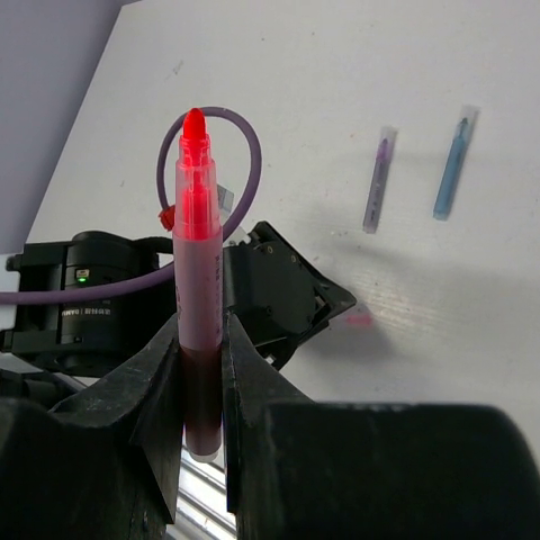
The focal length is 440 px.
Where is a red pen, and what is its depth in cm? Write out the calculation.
Pixel: (197, 224)
Endpoints: (176, 284), (221, 284)
Span in pixels = 221 - 176 = 45 px
Physical span: about 1.0 cm
Depth = focal length * physical span / span in pixels = 440 * 1.0 / 45 = 9.8 cm
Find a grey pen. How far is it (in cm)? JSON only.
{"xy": [385, 151], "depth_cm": 47.5}
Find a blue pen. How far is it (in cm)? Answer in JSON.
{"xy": [442, 207], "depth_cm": 42.2}
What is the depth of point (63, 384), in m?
0.640
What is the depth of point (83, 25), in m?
0.885
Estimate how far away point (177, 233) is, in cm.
9.6
